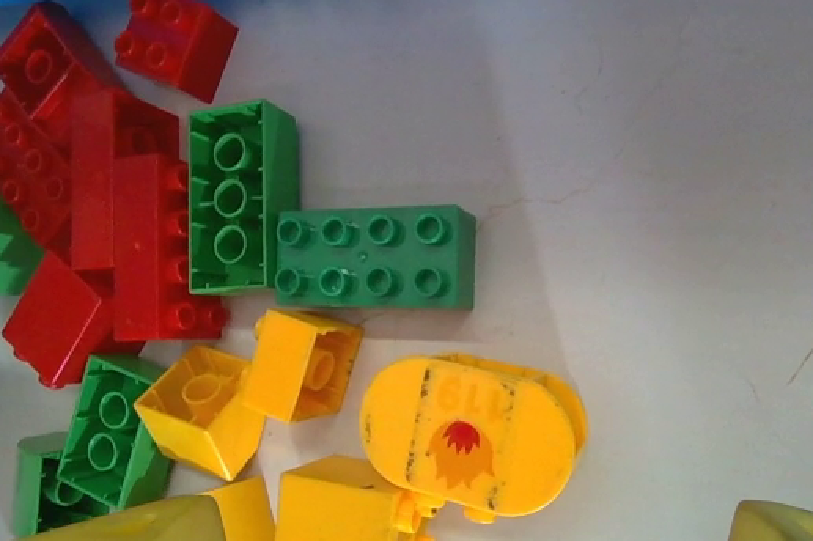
To look directly at the green brick at (242, 143), should a person sharing the camera's viewpoint turn left or right?
[A] right
[B] left
[B]
Suppose the image is cut in two down the middle and only the right piece is saved. Is the green brick at (242, 143) in the saved piece?
[A] yes
[B] no
[B]
